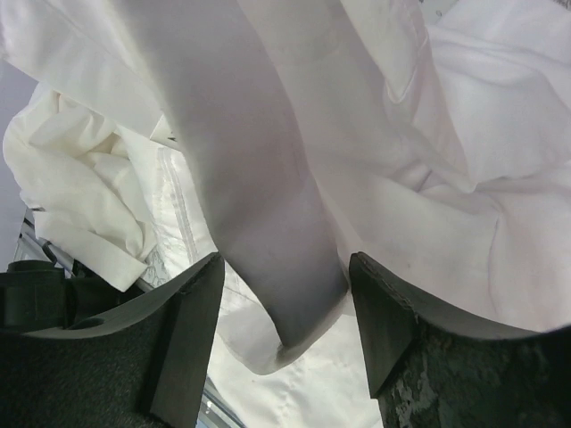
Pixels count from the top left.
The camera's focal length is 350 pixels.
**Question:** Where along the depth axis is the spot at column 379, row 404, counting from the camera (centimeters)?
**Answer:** 10.4

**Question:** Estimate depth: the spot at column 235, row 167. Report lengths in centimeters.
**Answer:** 11.3

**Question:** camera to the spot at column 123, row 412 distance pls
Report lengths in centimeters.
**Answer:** 6.6

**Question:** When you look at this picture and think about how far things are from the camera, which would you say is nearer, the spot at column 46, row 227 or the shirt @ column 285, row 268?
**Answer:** shirt @ column 285, row 268

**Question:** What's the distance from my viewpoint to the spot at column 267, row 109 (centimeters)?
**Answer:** 11.4

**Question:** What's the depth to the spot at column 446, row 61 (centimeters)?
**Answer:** 28.8

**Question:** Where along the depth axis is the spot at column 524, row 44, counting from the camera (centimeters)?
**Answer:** 26.4

